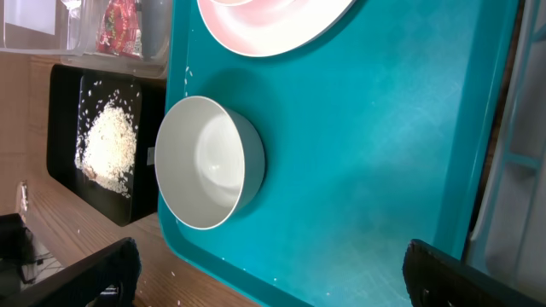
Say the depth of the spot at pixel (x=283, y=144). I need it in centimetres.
Along the camera's viewing axis, the spot at pixel (x=283, y=144) is 25.3 centimetres out.
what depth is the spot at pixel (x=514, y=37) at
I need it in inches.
Looking through the camera, the spot at pixel (x=514, y=37) is about 6.1 inches away.
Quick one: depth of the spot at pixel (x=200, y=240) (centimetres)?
The camera is separated from the spot at pixel (x=200, y=240) by 31.9 centimetres.
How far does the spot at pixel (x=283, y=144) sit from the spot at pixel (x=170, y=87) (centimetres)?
In the real scene, the spot at pixel (x=170, y=87) and the spot at pixel (x=283, y=144) are separated by 15.9 centimetres, point to point.
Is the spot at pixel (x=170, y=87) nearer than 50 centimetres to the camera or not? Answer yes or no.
yes
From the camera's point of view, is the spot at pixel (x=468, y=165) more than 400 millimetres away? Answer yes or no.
no
